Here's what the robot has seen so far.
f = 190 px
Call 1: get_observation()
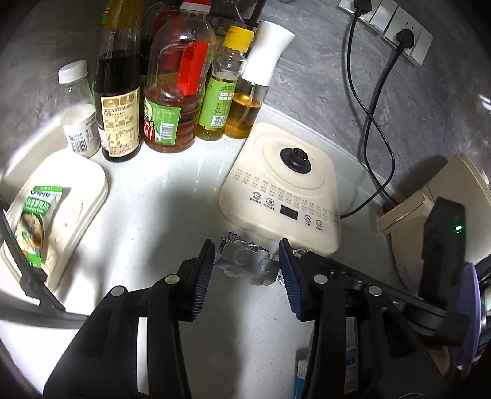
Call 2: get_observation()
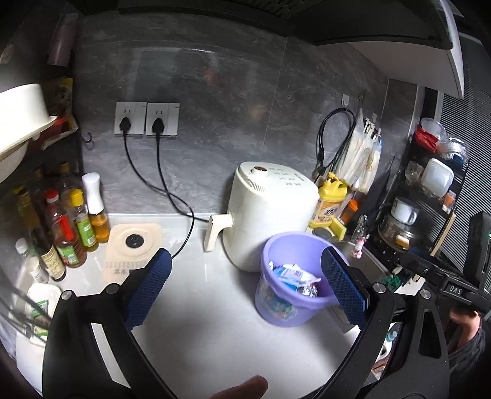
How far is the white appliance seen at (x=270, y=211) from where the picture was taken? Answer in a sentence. Its depth is about 40.3 cm.
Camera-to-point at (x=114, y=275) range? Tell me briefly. 34.7 cm from the camera.
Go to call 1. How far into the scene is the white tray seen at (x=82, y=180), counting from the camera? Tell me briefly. 16.0 cm or so.
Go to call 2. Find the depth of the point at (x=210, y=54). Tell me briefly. About 38.1 cm from the camera.
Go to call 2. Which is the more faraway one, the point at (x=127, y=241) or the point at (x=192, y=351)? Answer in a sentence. The point at (x=127, y=241) is further.
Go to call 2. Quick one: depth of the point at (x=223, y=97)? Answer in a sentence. The depth is 45.5 cm.
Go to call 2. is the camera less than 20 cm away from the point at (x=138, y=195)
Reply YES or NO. NO.
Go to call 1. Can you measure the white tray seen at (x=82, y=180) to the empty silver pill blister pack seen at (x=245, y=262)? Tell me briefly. ~20.4 cm
